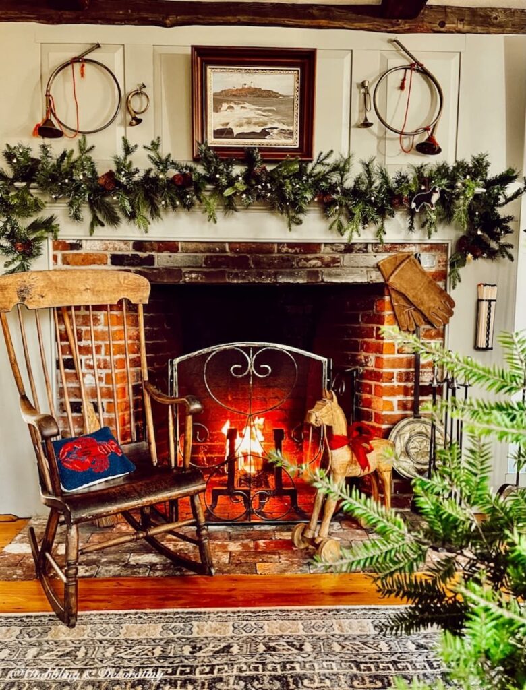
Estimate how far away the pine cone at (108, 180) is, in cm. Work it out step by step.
Endpoints: (109, 170), (109, 192)
Physical size ≈ 9.6 cm
Size in pixels = 192 - 170 = 22 px
Focal length ≈ 520 px
Depth = focal length * physical size / size in pixels = 520 * 9.6 / 22 = 226.9 cm
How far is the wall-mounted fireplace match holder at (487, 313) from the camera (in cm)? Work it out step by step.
Endpoints: (487, 283), (484, 351)
Physical size ≈ 32.5 cm
Size in pixels = sqrt((487 - 484)^2 + (351 - 283)^2) = 68 px
Depth = focal length * physical size / size in pixels = 520 * 32.5 / 68 = 248.5 cm
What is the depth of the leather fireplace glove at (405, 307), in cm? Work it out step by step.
Endpoints: (387, 284), (415, 331)
Physical size ≈ 26.4 cm
Size in pixels = sqrt((415 - 387)^2 + (331 - 284)^2) = 55 px
Depth = focal length * physical size / size in pixels = 520 * 26.4 / 55 = 249.6 cm
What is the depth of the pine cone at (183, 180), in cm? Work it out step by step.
Endpoints: (171, 179), (192, 179)
Physical size ≈ 9.3 cm
Size in pixels = 192 - 171 = 21 px
Depth = focal length * physical size / size in pixels = 520 * 9.3 / 21 = 230.3 cm
